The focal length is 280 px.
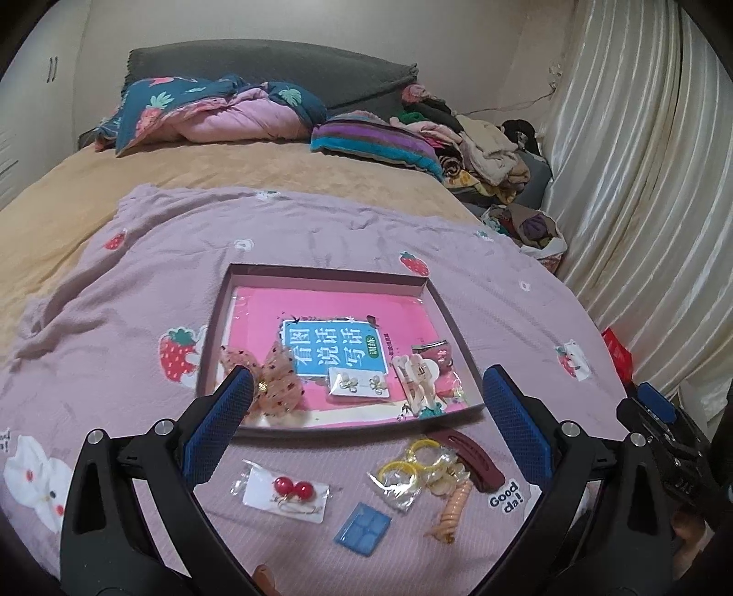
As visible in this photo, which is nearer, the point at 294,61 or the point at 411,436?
the point at 411,436

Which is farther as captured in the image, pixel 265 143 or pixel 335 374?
pixel 265 143

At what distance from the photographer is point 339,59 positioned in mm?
1466

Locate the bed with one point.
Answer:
[115,193]

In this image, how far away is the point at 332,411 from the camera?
270 mm

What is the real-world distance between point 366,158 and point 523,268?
803mm

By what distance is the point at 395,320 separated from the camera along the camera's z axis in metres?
0.400

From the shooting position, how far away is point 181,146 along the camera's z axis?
87.0 centimetres

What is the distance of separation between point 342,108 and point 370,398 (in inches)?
75.91

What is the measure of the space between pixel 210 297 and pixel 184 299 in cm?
3.7

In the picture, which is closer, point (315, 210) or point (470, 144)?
point (315, 210)

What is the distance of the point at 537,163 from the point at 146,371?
86.58 inches

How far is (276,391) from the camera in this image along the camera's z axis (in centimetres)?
23.6

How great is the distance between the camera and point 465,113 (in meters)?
1.911

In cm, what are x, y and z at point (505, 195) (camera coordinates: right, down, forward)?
(95.3, -66.0, 167.3)

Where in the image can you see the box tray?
(451,317)

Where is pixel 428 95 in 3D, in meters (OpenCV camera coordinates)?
(0.445, -1.398, 1.614)

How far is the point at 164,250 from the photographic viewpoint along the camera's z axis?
365mm

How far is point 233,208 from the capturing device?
51.3 cm
